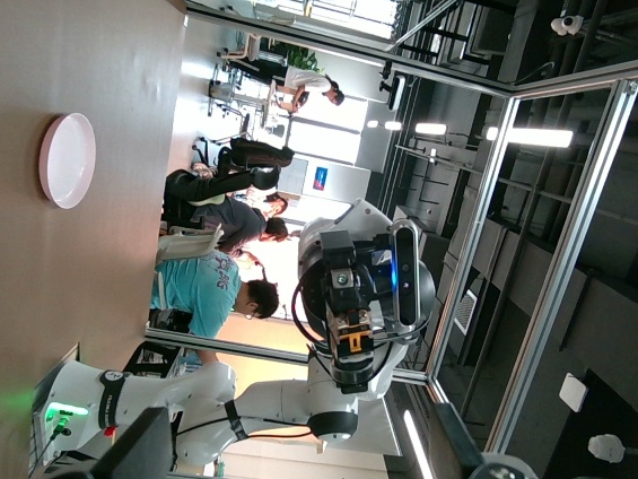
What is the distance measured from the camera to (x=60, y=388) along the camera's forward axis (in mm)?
963

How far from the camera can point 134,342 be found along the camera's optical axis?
5.144 ft

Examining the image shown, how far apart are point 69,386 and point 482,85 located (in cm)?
154.0

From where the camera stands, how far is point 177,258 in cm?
229.5

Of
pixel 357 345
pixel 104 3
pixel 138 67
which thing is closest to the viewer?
pixel 357 345

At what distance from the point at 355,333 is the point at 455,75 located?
4.348 ft

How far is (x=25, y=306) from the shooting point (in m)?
0.811

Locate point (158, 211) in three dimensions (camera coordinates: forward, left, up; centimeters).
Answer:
(158.8, 57.6, 9.9)

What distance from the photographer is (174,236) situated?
7.749 ft

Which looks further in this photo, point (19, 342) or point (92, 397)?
point (92, 397)

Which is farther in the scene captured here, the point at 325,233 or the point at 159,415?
the point at 325,233

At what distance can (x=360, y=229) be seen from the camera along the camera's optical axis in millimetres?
517

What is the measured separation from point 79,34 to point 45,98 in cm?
16.1

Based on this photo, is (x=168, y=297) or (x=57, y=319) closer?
(x=57, y=319)

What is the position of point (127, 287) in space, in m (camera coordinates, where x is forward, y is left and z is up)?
(1.377, 0.599, -0.150)

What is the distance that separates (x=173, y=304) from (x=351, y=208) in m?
2.001

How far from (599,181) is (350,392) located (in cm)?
101.0

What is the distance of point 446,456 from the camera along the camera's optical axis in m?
0.125

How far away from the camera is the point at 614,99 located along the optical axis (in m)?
1.138

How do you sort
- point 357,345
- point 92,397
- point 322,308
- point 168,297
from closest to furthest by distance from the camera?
1. point 357,345
2. point 322,308
3. point 92,397
4. point 168,297

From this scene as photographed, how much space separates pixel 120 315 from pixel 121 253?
0.714 ft

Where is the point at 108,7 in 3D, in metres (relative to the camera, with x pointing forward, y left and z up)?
(0.923, 0.437, 0.483)

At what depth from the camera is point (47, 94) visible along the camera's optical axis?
0.762 metres
